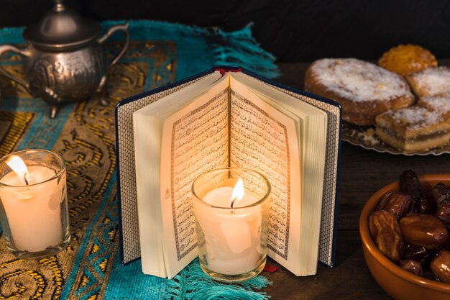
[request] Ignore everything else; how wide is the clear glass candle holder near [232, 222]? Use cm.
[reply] 5.1cm
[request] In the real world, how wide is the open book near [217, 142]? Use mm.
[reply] 161mm
